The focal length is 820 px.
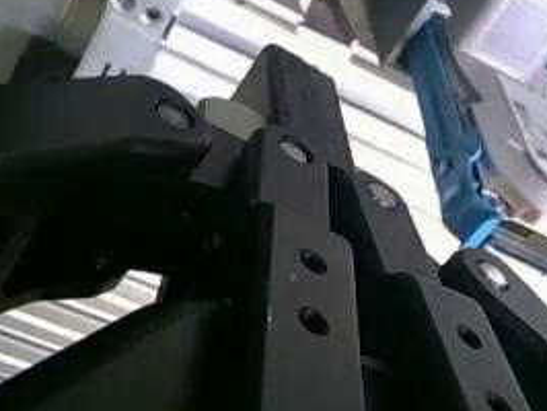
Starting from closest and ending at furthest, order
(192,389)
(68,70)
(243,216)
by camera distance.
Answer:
(192,389)
(243,216)
(68,70)

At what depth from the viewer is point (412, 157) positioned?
0.42 m

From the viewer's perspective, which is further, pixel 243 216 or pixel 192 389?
pixel 243 216

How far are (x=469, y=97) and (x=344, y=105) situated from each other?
0.11 metres

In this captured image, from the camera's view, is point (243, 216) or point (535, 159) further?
point (535, 159)

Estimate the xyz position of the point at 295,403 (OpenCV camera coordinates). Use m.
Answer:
(0.002, 0.017, 0.072)

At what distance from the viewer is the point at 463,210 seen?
250 mm

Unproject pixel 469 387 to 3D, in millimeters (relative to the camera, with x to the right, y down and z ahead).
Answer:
(20, 18, 85)

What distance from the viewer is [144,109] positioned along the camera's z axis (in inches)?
4.21

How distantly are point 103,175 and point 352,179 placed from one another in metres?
0.04

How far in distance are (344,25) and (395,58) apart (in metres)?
0.08

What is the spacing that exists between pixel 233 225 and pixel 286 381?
0.108 ft

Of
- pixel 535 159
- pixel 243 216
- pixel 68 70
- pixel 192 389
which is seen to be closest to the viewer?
pixel 192 389

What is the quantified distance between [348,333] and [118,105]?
4.3 centimetres

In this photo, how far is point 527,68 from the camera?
0.23 metres

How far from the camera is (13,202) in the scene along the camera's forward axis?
0.296 feet

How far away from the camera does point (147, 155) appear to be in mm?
102

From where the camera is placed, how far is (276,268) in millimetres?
88

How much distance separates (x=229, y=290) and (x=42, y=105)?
32 mm

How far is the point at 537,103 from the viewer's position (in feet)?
1.09

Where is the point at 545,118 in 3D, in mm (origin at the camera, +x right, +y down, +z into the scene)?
(109, -35, 325)

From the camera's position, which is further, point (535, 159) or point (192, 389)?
point (535, 159)

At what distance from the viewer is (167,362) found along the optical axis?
8.0cm
